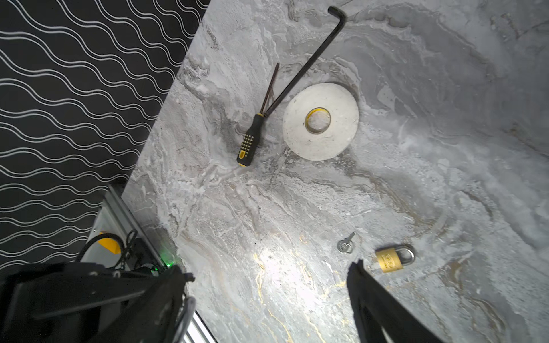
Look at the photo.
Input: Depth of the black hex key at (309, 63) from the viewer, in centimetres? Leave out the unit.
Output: 32.9
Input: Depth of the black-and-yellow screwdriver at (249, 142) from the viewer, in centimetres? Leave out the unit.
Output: 34.2
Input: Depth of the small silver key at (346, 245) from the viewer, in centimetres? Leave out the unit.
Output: 27.5
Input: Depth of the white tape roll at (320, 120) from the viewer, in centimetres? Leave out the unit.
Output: 31.4
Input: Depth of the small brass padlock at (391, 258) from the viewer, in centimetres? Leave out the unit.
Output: 24.3
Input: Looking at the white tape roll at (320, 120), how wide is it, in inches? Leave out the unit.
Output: 4.6
